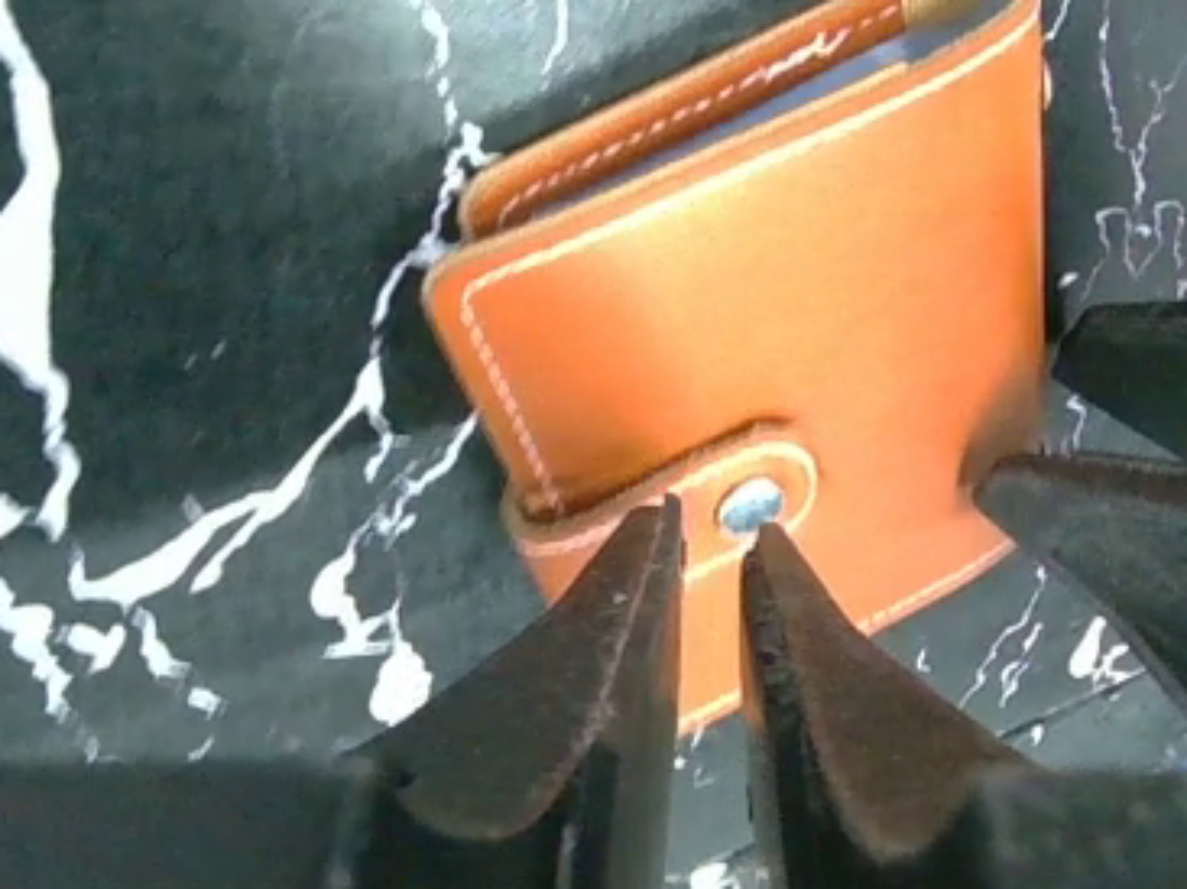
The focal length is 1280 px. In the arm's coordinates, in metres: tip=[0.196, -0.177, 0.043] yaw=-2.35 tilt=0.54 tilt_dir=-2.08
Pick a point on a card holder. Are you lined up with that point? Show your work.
Card holder: at (741, 293)
Where the gripper would land: (659, 461)
Offset right in the image: about 0.011 m
Offset up in the image: about 0.023 m
Image right, in the arm's axes = (cos(yaw), sin(yaw)) = (cos(-2.35), sin(-2.35)) = (-0.703, -0.711)
Image up, in the arm's axes = (-sin(yaw), cos(yaw)) = (0.711, -0.703)
Move = offset right * image right + offset up * image up = 0.011 * (-0.703, -0.711) + 0.023 * (0.711, -0.703) = (0.009, -0.024) m
Target = tip + move = (0.196, -0.177) + (0.009, -0.024) = (0.205, -0.201) m
Distance to move = sqrt(0.009^2 + (-0.024)^2) = 0.026 m
Lined up (within 0.02 m)? 0.026 >= 0.02, so no
